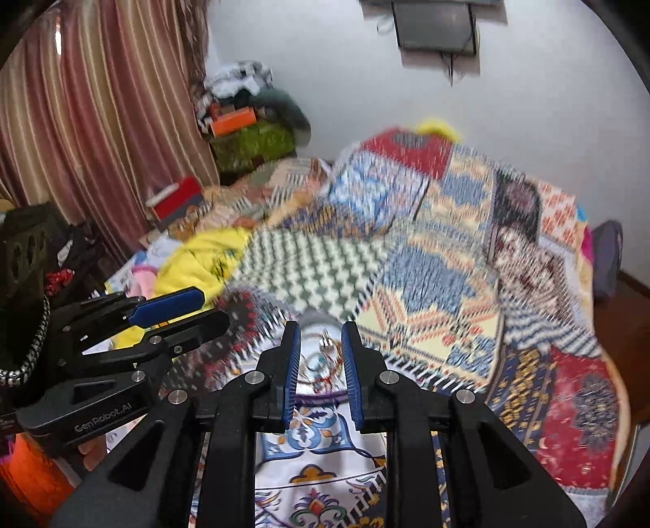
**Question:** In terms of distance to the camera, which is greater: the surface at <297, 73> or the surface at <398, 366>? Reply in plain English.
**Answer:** Between the surface at <297, 73> and the surface at <398, 366>, the greater distance from the camera belongs to the surface at <297, 73>.

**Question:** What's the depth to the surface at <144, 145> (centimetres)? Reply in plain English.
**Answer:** Measured from the camera, the surface at <144, 145> is 128.3 centimeters away.

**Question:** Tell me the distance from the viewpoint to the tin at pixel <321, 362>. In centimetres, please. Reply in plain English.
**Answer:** From where the picture was taken, the tin at pixel <321, 362> is about 24.3 centimeters away.

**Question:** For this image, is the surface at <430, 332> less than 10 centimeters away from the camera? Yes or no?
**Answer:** no

